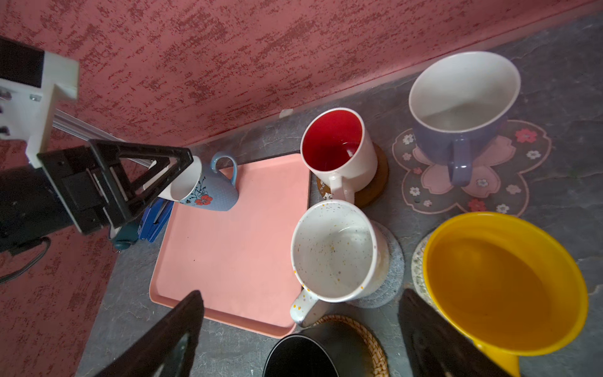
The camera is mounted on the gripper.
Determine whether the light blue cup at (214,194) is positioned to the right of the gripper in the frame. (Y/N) N
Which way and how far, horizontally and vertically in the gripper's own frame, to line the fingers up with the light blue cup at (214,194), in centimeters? 14.3 centimeters left, then 9.8 centimeters down
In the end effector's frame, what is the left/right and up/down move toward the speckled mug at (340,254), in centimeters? 5.9 centimeters right, then 12.0 centimeters down
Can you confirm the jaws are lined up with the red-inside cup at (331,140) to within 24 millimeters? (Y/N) N
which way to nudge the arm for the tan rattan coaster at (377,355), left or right right
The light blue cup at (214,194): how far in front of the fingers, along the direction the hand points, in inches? ~10.5 inches
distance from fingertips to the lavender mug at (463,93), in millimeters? ~281 millimeters
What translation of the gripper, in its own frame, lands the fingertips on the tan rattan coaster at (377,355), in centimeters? 9.1 centimeters right, then 17.9 centimeters down, then 6.7 centimeters forward
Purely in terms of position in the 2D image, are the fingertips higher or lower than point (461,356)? higher
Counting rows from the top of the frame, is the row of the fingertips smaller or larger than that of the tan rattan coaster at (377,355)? smaller
